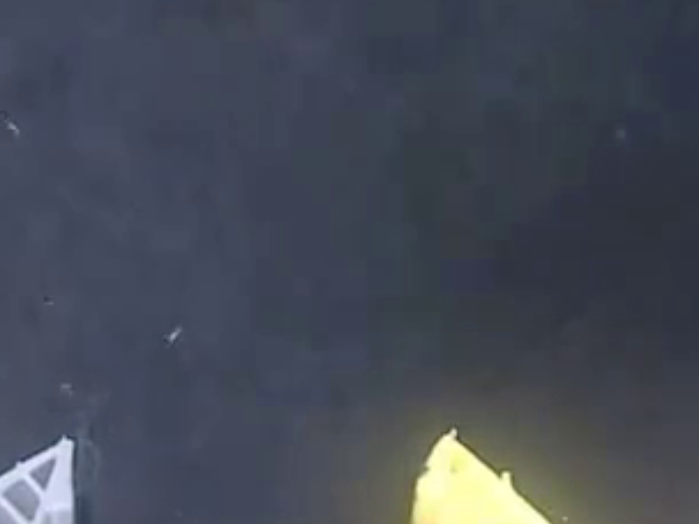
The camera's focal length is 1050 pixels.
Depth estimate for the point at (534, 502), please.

234 millimetres

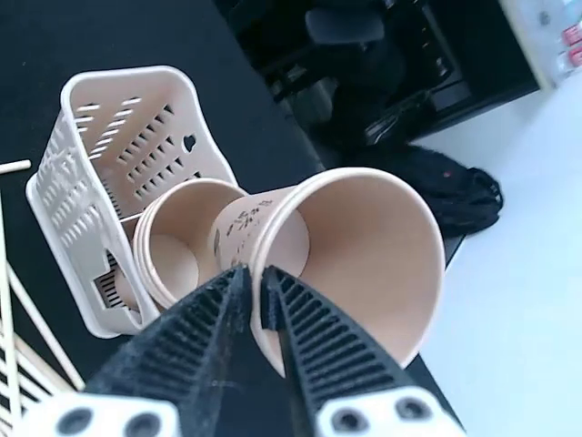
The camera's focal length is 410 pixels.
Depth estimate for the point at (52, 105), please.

337 millimetres

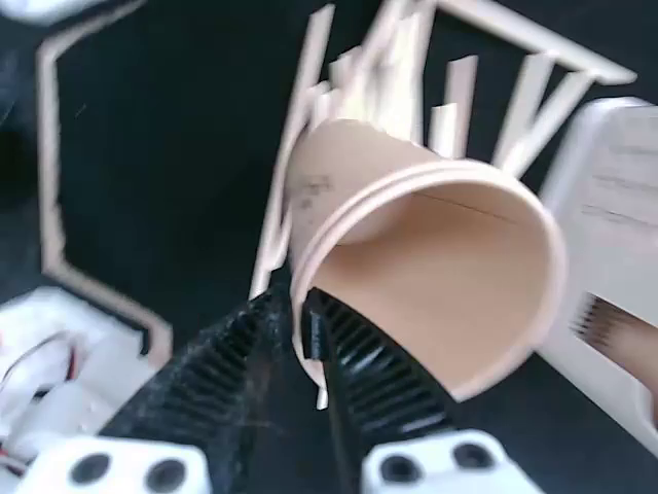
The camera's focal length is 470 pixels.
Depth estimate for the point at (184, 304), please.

246 millimetres

